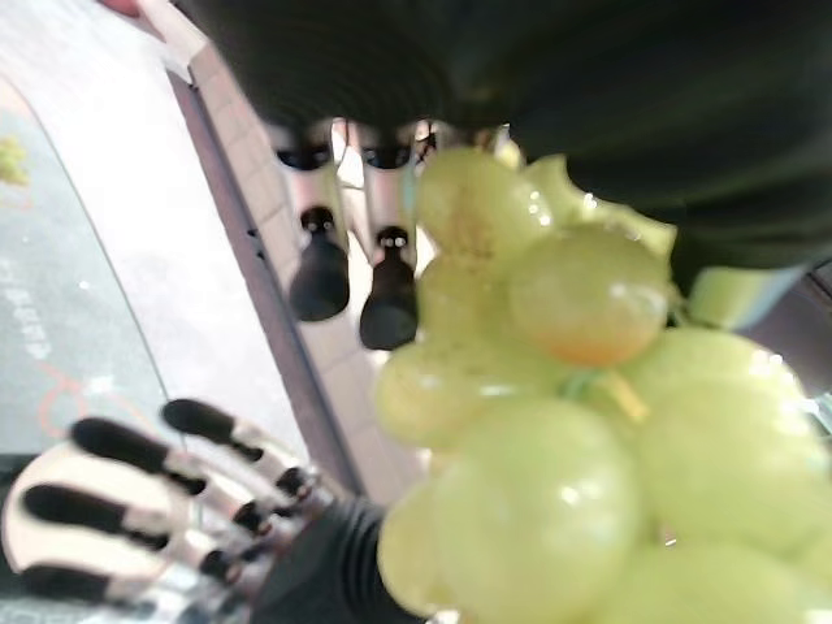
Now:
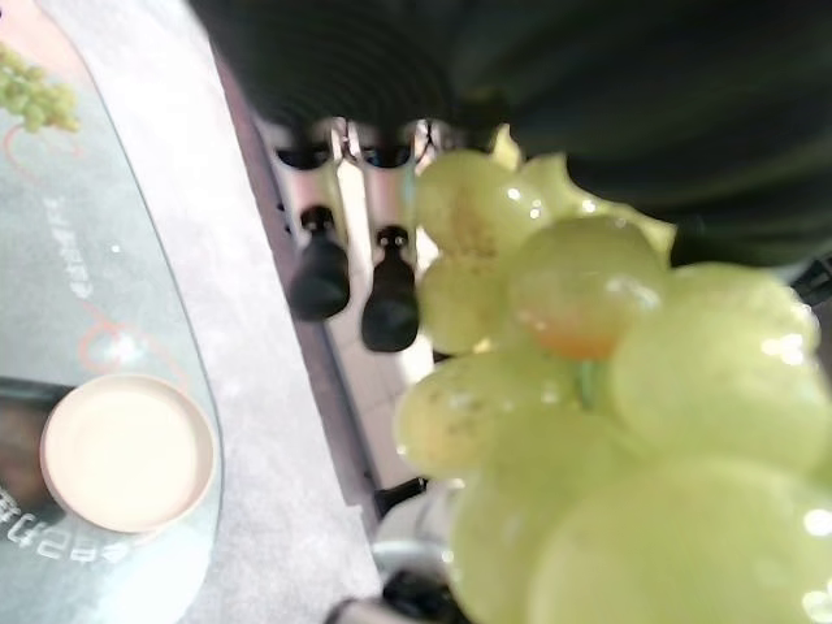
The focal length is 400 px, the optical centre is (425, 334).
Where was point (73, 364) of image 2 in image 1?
[33, 431]
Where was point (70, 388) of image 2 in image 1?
[31, 457]
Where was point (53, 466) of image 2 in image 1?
[16, 537]
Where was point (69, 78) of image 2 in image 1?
[15, 129]
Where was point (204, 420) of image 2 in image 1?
hidden
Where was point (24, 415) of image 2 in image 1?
out of view
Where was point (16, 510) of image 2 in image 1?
out of view
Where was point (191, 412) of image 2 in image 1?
hidden
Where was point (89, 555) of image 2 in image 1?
out of view
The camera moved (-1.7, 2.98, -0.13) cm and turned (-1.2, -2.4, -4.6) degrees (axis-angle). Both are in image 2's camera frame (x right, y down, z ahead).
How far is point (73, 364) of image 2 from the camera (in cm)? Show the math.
Match in image 1: (33, 431)
Lens distortion: small
Without the rotation = (33, 431) rotated by (1.2, 2.4, 4.6) degrees = (60, 389)
Disparity in y = 389 − 364 = 25 px
Pixels from centre = 389 − 334 = 55 px
Depth = (focal length × move down − pixels from centre × move ahead) / disparity = (400 × 2.98 − 55 × (-0.13)) / 25 = (1192 − (-7.15)) / 25 = 1199.15 / 25 = 48.0 cm
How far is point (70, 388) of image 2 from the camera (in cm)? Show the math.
Match in image 1: (31, 457)
Lens distortion: small
Without the rotation = (31, 457) rotated by (1.2, 2.4, 4.6) degrees = (57, 413)
Disparity in y = 413 − 388 = 25 px
Pixels from centre = 413 − 334 = 79 px
Depth = (focal length × move down − pixels from centre × move ahead) / disparity = (400 × 2.98 − 79 × (-0.13)) / 25 = (1192 − (-10.27)) / 25 = 1202.27 / 25 = 48.1 cm
